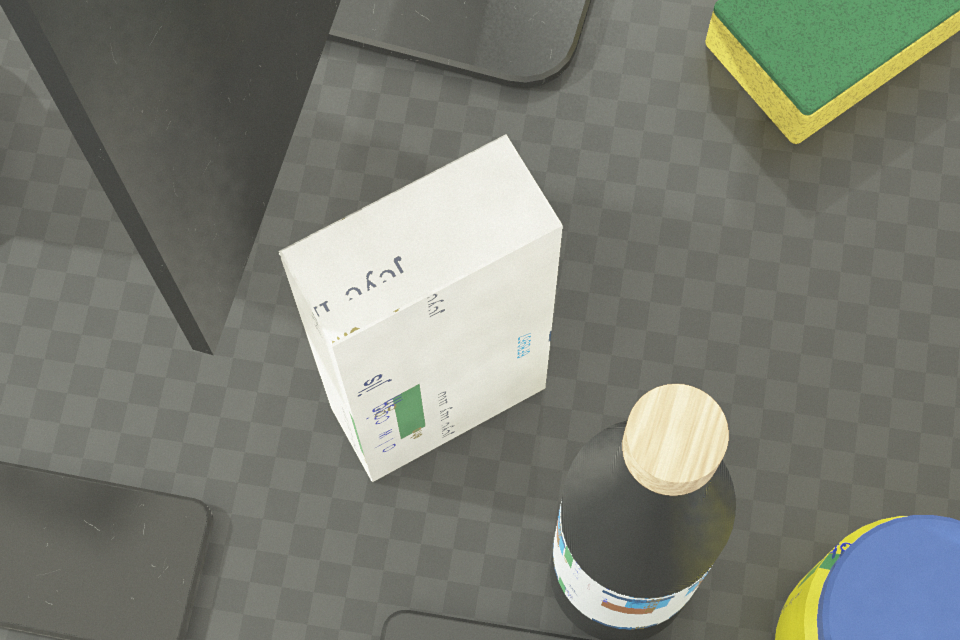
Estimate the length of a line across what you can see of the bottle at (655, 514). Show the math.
True size ≈ 5.8 cm
Edges: (562, 496), (731, 529)
Size in the image = sqrt((731 - 562)^2 + (529 - 496)^2) = 172 px
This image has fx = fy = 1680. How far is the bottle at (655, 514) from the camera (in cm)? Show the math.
Depth = focal length * true size / size in the image = 1680 * 5.8 / 172 = 56.7 cm
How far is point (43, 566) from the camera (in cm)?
70.6
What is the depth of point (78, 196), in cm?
76.9
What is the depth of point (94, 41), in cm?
40.6
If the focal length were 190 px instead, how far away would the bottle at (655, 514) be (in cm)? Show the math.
Depth = focal length * true size / size in the image = 190 * 5.8 / 172 = 6.4 cm
